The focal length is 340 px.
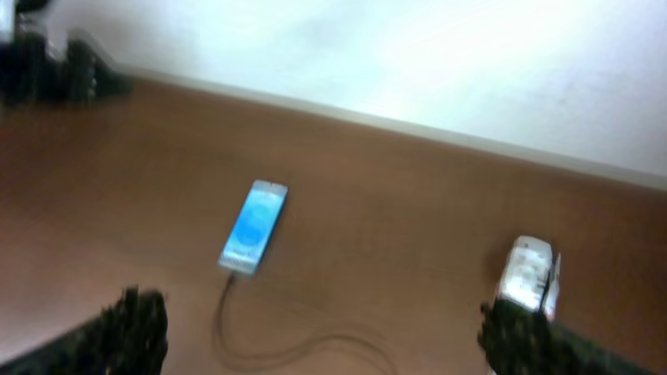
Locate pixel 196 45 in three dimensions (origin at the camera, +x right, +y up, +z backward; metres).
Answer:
(-0.277, 0.292, -0.696)

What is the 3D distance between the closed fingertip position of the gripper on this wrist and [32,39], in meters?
0.378

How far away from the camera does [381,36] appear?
0.534m

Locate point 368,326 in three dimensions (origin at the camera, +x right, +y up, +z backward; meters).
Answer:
(0.060, -0.222, -0.533)

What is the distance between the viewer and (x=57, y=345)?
0.065 metres

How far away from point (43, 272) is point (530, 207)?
90.9 centimetres

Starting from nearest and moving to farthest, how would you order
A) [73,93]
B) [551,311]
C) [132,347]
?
[132,347], [73,93], [551,311]

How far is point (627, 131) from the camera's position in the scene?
0.528m

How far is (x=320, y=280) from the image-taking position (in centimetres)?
57.5

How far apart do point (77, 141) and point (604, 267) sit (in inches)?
43.08

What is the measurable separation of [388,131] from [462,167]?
0.546 ft

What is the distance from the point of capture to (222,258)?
0.605 meters

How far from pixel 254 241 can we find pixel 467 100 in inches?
17.69

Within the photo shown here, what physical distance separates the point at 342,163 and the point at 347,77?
167mm

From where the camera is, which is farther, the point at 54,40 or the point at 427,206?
the point at 54,40

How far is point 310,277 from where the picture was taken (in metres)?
0.580

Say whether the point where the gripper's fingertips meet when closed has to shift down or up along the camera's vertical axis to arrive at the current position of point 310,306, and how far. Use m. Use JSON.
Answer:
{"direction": "down", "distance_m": 0.164}

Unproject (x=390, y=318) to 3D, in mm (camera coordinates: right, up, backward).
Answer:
(95, -210, -536)

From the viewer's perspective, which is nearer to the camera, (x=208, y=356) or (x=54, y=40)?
(x=208, y=356)

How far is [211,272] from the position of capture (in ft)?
1.967

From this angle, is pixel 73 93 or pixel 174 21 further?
pixel 174 21

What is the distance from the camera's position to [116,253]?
633 millimetres

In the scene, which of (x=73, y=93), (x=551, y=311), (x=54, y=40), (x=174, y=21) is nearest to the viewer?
(x=73, y=93)

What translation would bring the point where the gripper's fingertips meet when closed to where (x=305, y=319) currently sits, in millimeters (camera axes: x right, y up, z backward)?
(-40, -181, -452)

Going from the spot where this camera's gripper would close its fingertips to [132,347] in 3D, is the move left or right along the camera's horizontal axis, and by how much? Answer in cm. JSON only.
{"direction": "left", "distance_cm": 4.7}

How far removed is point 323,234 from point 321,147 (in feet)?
0.642

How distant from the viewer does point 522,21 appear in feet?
1.446
